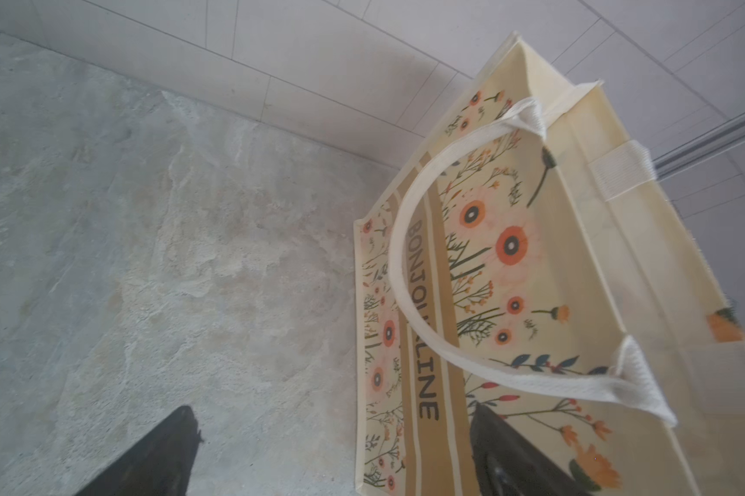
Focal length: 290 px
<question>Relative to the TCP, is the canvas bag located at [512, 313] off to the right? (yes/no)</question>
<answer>Yes</answer>
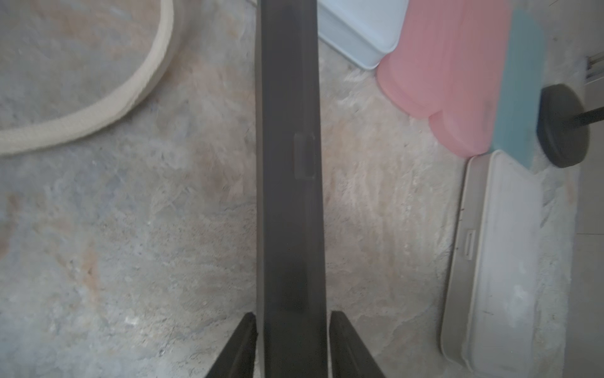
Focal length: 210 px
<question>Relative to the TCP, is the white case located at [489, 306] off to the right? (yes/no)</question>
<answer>Yes</answer>
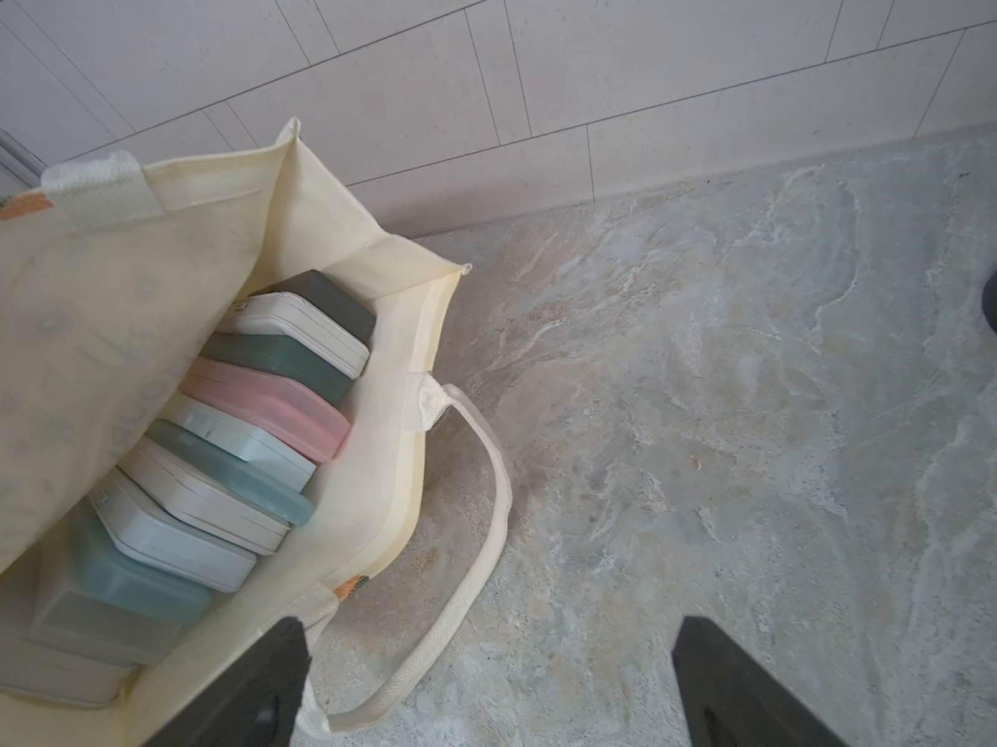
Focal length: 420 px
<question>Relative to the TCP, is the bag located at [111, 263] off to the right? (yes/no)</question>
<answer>No</answer>
